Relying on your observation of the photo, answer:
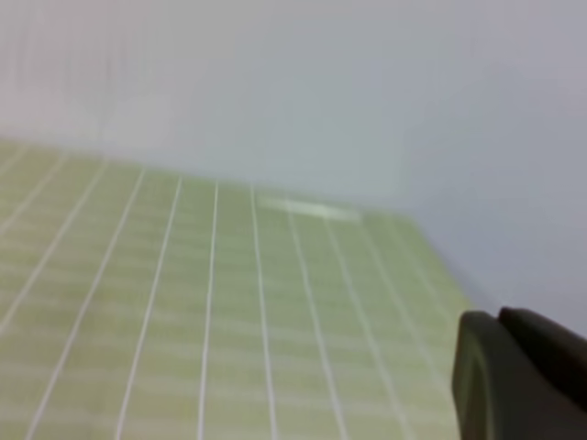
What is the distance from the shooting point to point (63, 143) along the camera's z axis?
73.0 centimetres

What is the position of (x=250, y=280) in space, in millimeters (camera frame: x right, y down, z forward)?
(-31, 43, 535)

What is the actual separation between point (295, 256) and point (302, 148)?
20.7 cm

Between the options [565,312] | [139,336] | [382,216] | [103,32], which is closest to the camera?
[139,336]

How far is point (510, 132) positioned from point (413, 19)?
204 millimetres

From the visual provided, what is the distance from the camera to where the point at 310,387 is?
41.3cm

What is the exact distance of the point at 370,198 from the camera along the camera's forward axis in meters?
0.795

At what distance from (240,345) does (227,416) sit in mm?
79

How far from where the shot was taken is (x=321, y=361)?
17.53 inches

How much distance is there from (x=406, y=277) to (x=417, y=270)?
29 millimetres

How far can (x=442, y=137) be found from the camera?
75.9cm

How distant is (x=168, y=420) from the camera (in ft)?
1.152

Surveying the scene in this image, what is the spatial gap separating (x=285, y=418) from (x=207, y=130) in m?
0.457

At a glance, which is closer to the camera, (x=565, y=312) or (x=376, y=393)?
(x=376, y=393)

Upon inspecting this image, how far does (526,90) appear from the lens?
2.403 feet

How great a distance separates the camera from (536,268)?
840mm

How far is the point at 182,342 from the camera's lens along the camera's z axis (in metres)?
0.425

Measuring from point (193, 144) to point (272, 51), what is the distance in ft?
0.518

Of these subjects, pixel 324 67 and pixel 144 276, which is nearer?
pixel 144 276

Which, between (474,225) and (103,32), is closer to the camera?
(103,32)

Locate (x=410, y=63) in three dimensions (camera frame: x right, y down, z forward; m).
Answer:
(0.161, -0.219, 0.714)

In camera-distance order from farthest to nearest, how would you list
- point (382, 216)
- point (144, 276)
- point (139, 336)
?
point (382, 216)
point (144, 276)
point (139, 336)

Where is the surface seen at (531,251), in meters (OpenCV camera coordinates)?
(0.366, 0.024, 0.830)
